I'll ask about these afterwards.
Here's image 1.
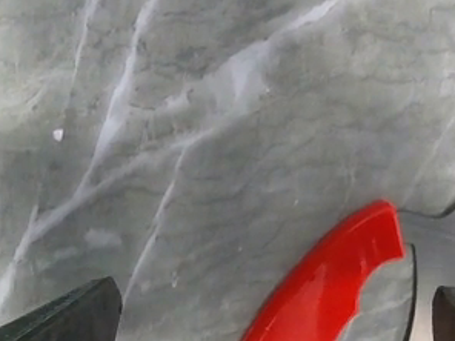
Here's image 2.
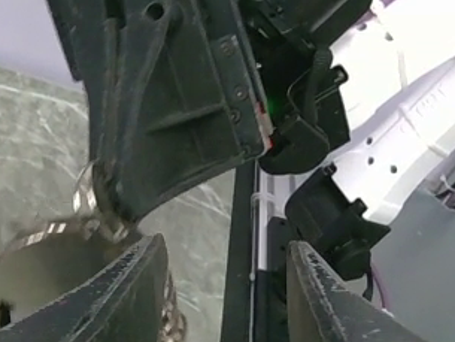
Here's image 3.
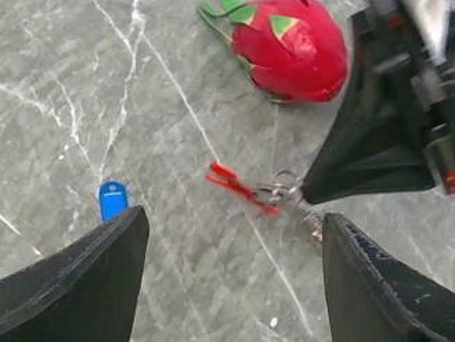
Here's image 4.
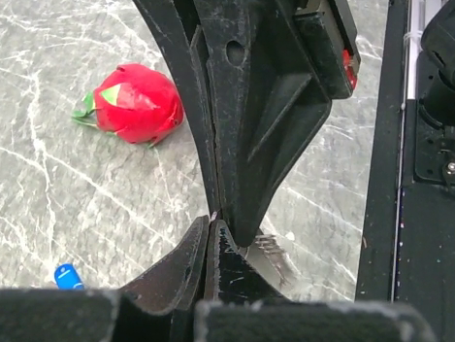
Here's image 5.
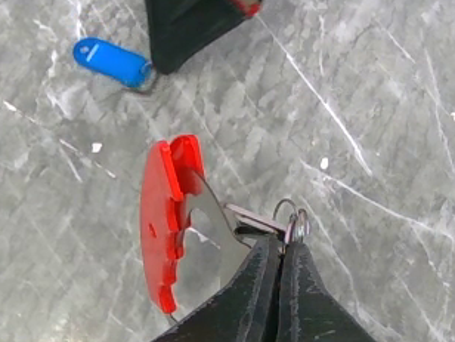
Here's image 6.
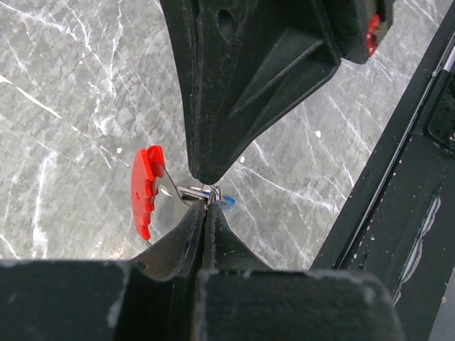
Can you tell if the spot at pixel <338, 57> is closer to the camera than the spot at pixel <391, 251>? yes
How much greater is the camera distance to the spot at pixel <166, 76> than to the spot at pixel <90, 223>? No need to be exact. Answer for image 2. about 0.05 m
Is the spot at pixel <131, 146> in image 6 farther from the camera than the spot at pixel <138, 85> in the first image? yes
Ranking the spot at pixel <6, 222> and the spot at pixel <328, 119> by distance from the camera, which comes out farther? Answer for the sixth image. the spot at pixel <328, 119>
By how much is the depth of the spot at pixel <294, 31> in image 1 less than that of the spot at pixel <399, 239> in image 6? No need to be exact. 0.22 m
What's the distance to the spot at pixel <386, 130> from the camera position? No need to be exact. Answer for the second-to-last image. about 0.39 m
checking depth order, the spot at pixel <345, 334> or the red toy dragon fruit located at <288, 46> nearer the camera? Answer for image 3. the spot at pixel <345, 334>
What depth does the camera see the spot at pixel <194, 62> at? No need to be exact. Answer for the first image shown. about 0.15 m
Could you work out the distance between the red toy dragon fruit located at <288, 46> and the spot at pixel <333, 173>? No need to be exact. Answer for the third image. about 0.18 m
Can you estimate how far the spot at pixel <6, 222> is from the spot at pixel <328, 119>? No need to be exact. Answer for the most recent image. about 0.39 m
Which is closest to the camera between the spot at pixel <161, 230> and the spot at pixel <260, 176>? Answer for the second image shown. the spot at pixel <161, 230>
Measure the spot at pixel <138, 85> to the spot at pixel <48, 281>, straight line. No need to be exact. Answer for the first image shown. about 0.06 m
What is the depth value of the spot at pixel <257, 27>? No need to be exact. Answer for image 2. about 0.31 m
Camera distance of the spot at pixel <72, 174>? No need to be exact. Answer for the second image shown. about 0.64 m
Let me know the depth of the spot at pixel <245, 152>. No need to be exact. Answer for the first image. about 0.16 m
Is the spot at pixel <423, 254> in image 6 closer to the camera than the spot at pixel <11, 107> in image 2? yes
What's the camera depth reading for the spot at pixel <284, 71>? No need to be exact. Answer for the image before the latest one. about 0.39 m
